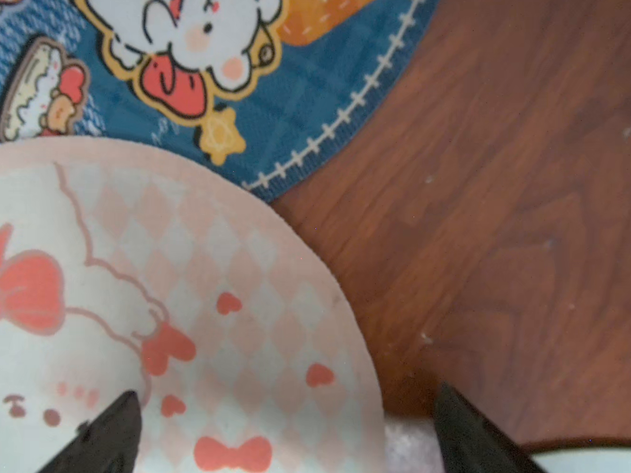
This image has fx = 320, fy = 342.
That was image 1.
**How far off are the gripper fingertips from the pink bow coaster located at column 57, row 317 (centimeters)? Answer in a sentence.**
The distance from the fingertips to the pink bow coaster located at column 57, row 317 is 7.8 centimeters.

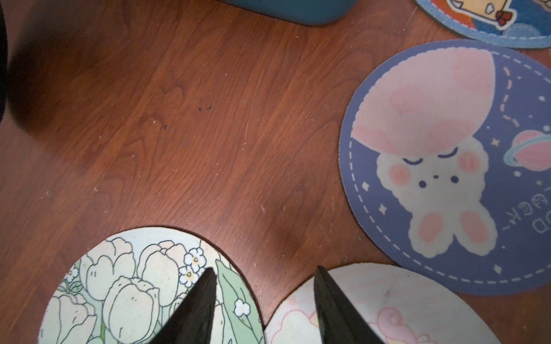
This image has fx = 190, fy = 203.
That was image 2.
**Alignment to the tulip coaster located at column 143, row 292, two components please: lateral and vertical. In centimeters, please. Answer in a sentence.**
To aim the arm at the tulip coaster located at column 143, row 292, jog it 9.6 centimeters to the left and 5.8 centimeters down.

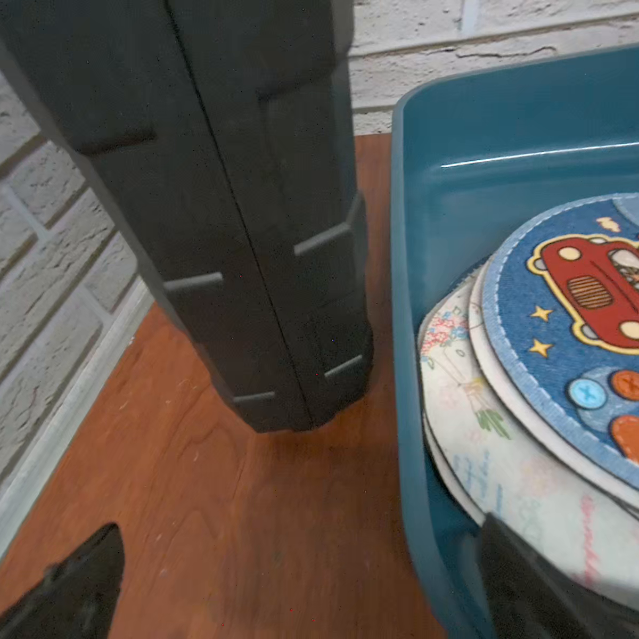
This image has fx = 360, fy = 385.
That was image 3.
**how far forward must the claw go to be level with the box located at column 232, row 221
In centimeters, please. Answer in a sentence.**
To be level with the box located at column 232, row 221, the gripper must still advance 3.1 centimeters.

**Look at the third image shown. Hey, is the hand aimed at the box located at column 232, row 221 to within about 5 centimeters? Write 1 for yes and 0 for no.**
0

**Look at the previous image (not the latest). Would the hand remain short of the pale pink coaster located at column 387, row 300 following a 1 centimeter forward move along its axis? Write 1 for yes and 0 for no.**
1

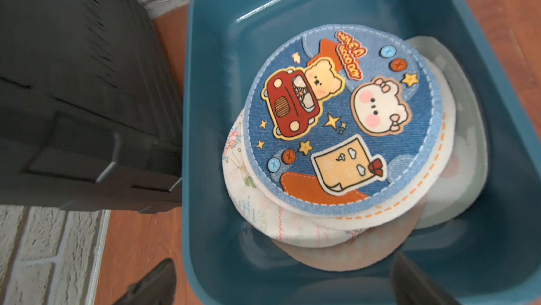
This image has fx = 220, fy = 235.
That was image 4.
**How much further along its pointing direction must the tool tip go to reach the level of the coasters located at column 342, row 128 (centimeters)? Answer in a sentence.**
The coasters located at column 342, row 128 lie ahead of the gripper tips, along the gripper axis, by 11.7 centimeters.

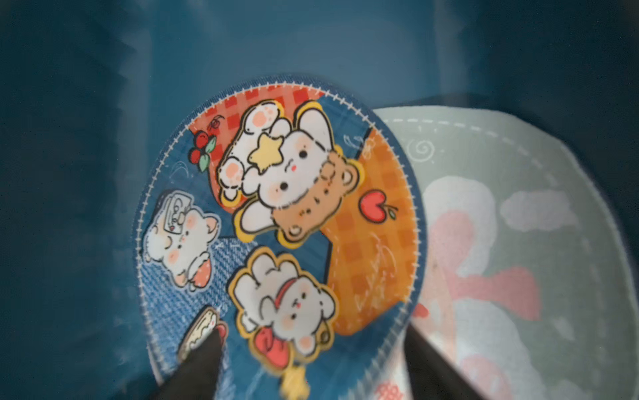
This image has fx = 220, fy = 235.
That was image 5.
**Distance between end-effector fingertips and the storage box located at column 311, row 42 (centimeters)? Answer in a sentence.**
The distance from the fingertips to the storage box located at column 311, row 42 is 15.8 centimeters.

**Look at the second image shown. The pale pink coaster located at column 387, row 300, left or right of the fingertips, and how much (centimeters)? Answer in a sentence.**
The left-right offset of the pale pink coaster located at column 387, row 300 with respect to the end effector is 8.3 centimeters to the right.

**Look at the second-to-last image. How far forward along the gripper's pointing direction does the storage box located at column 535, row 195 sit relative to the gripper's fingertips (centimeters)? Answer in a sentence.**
Moving straight along its axis, the tool tip reaches the level of the storage box located at column 535, row 195 after 3.4 centimeters.

